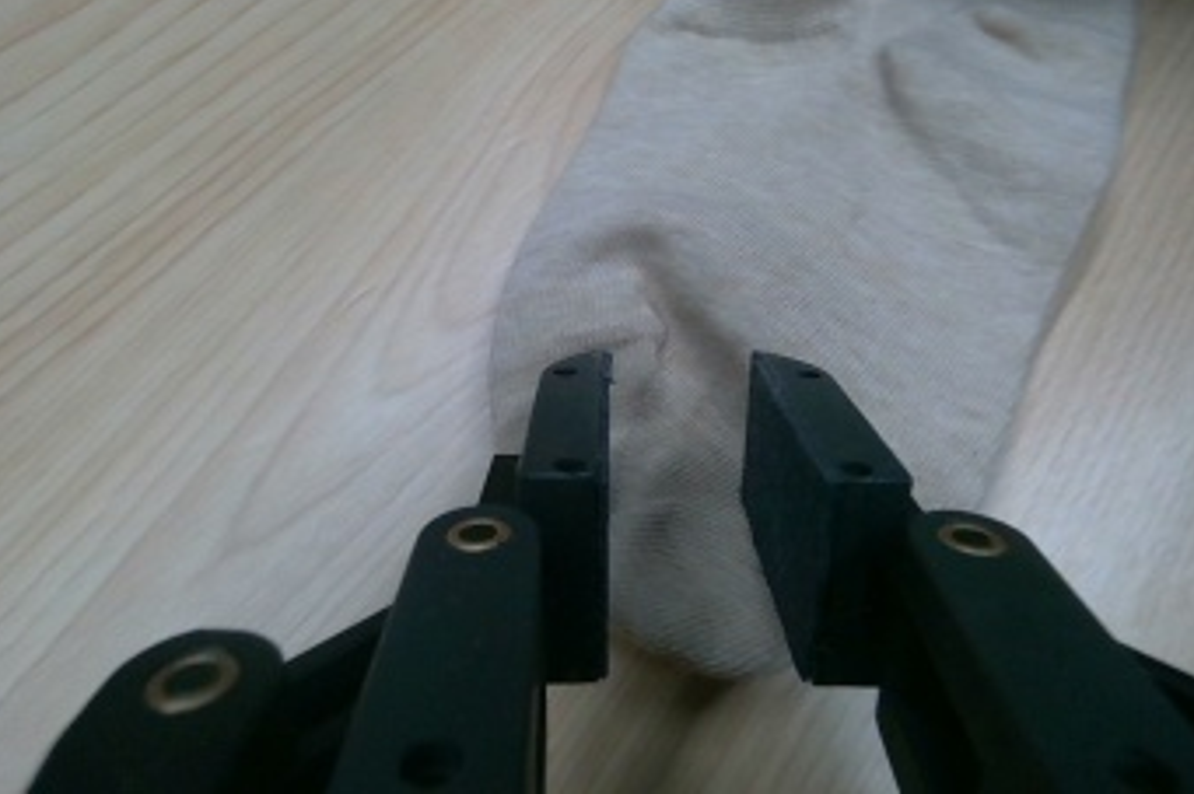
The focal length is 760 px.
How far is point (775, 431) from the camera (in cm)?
8.4
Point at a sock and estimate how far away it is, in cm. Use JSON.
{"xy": [821, 208], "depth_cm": 11.7}
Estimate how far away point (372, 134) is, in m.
0.143
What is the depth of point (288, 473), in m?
0.116
